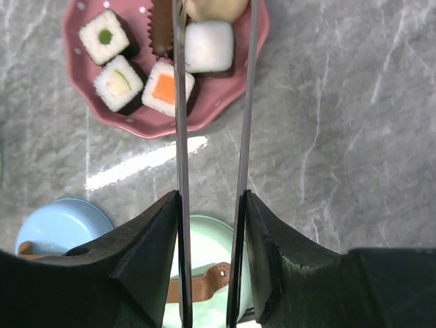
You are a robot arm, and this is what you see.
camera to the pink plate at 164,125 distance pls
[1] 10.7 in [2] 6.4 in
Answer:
1
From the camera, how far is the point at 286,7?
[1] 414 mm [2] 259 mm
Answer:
2
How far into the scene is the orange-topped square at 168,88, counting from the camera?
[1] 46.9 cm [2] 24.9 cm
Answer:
2
